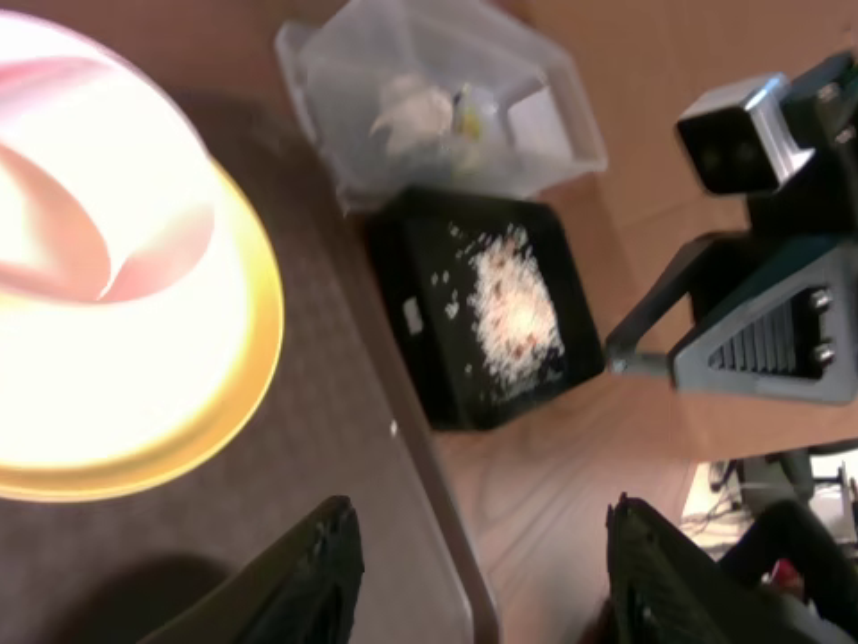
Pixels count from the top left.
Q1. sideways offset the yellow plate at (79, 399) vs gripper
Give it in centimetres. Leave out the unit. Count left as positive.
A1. +17.0

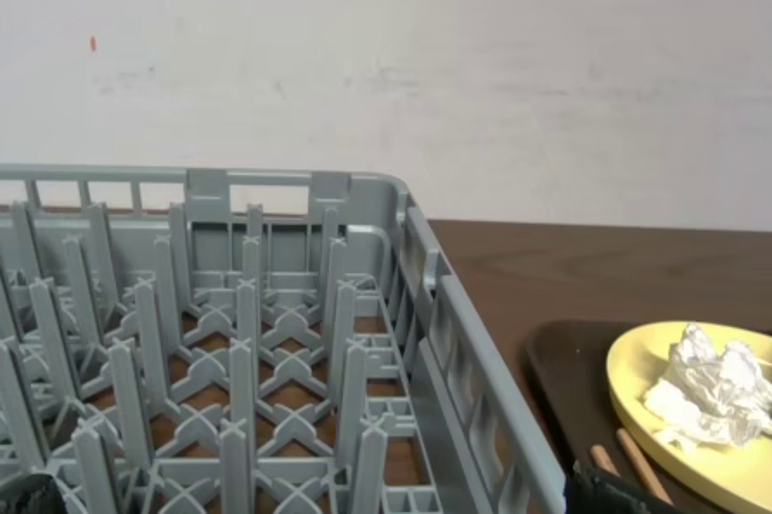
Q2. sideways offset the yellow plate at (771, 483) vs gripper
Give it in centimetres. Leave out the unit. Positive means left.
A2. -25.5

